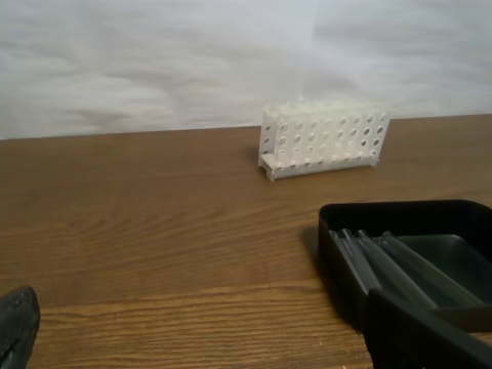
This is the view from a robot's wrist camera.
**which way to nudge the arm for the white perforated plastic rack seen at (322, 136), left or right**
right

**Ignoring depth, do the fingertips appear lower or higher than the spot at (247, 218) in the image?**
lower

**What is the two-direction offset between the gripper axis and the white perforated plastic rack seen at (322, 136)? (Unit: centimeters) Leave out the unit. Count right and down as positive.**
14.9, 7.2

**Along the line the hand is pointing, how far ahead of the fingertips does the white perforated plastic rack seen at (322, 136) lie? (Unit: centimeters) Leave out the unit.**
38.5

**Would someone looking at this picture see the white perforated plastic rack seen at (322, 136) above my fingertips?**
yes

